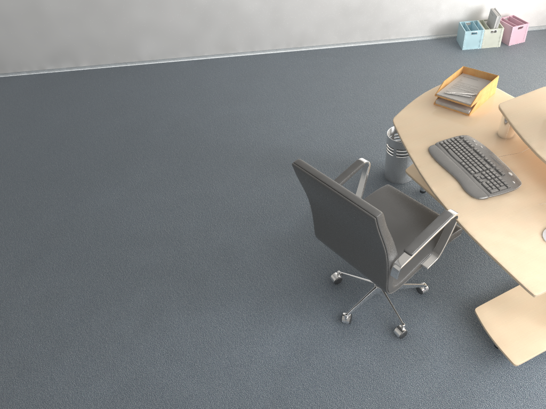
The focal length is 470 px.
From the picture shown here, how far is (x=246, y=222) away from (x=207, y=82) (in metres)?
2.19

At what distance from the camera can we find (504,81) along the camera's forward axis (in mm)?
4282

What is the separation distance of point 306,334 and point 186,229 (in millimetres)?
1197

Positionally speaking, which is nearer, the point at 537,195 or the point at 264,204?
the point at 537,195

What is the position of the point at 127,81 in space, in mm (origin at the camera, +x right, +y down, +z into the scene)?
(-1583, -1345, 5152)

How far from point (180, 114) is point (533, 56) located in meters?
3.44

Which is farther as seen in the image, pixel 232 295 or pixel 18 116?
pixel 18 116

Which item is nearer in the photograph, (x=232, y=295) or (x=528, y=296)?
(x=528, y=296)

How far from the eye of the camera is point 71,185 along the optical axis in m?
3.86

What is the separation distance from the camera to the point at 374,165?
3610 millimetres

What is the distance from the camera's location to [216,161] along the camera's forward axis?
3879 millimetres

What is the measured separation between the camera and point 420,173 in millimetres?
2380

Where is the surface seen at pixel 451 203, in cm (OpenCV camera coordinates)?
(83, -1, 219)

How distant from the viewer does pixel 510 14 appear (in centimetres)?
488

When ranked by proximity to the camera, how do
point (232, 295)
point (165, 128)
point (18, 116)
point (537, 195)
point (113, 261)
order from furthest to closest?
point (18, 116) > point (165, 128) > point (113, 261) > point (232, 295) > point (537, 195)

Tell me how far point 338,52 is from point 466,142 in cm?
294

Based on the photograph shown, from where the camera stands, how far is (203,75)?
16.6 feet

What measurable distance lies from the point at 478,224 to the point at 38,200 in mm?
3245

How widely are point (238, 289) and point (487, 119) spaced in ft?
5.73

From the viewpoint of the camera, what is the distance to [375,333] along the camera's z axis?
2.56 meters

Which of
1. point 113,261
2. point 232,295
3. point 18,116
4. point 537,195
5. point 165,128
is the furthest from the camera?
point 18,116

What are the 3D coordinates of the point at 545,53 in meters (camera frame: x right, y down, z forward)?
(2.64, -1.46, 4.57)

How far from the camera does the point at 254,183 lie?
3.62m
